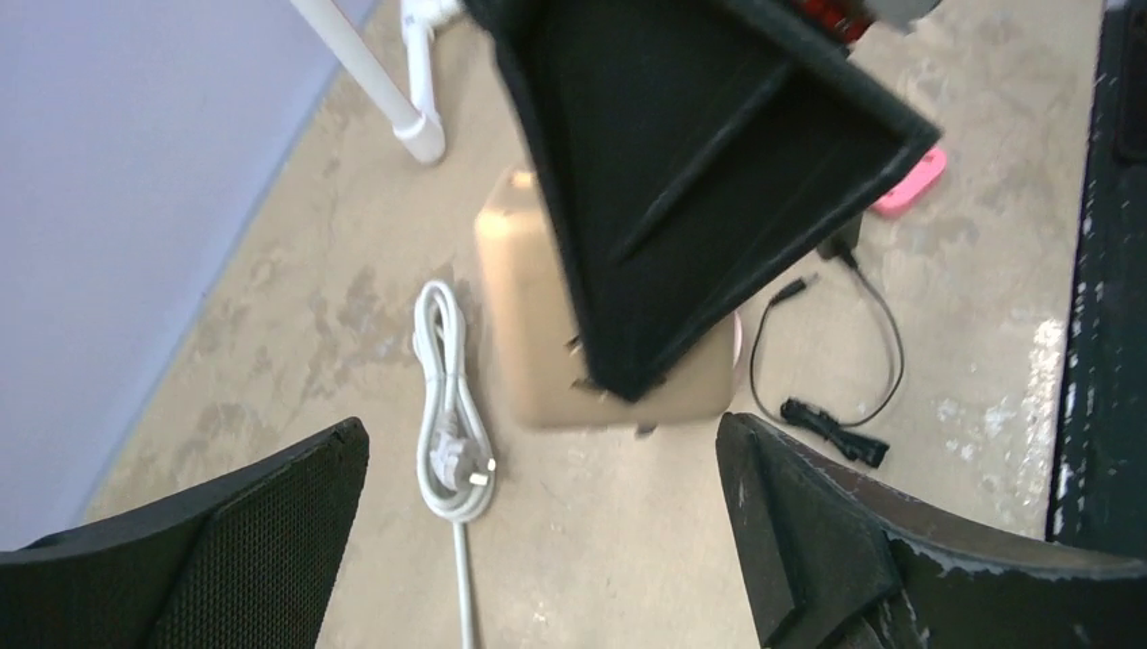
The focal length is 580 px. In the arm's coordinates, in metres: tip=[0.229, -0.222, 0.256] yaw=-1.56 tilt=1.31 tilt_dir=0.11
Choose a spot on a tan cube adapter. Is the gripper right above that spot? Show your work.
Tan cube adapter: at (555, 395)
Where the gripper would land: (551, 424)
Error right in the image: about 0.005 m
Error up in the image: about 0.004 m
Image right, in the arm's axes = (cos(yaw), sin(yaw)) = (cos(-1.56), sin(-1.56)) = (0.011, -1.000)
Image up, in the arm's axes = (-sin(yaw), cos(yaw)) = (1.000, 0.011)
Move = error right * image right + error up * image up = 0.005 * (0.011, -1.000) + 0.004 * (1.000, 0.011) = (0.004, -0.005) m
Goal = tip + move = (0.229, -0.222) + (0.004, -0.005) = (0.233, -0.227) m
Length of the move = sqrt(0.004^2 + (-0.005)^2) = 0.006 m
Lined up (within 0.02 m)? 0.006 < 0.02, so yes
